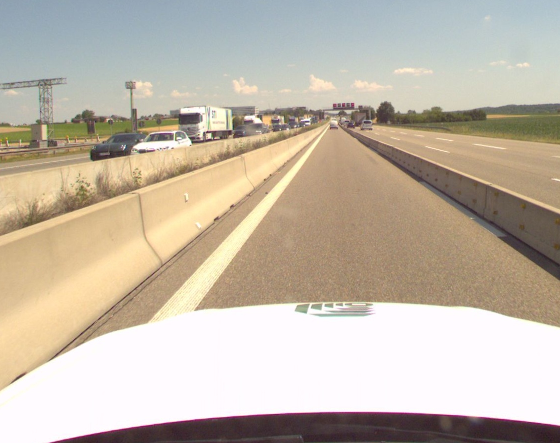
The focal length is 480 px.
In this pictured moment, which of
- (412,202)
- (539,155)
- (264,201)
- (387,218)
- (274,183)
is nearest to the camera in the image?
(387,218)

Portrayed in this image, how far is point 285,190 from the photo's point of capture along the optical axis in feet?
36.4

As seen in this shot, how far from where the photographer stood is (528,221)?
230 inches

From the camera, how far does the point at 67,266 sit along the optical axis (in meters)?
4.01

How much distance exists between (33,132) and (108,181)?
39.6 metres

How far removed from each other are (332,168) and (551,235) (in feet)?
36.7

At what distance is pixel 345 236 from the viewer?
6593 mm

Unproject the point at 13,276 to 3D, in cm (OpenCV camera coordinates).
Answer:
(-168, 31, 338)

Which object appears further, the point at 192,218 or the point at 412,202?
the point at 412,202

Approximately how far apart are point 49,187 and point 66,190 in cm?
43

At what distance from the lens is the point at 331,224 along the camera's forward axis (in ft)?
24.0

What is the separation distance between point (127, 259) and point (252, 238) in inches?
84.4

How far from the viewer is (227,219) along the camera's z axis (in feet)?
25.9

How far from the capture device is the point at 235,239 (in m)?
6.70

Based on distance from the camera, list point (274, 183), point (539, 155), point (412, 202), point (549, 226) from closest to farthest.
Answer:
point (549, 226) → point (412, 202) → point (274, 183) → point (539, 155)

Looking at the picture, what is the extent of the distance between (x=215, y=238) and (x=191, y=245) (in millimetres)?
401

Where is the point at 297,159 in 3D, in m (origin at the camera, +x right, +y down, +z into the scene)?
(0.79, -2.50, 19.73)

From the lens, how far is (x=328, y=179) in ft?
42.3

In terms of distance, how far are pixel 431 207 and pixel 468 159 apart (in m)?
11.5

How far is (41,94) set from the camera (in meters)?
45.0

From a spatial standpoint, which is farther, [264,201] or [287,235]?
[264,201]

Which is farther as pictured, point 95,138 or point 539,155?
point 95,138

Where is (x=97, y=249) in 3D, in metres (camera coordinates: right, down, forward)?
(-1.56, 0.21, 4.47)
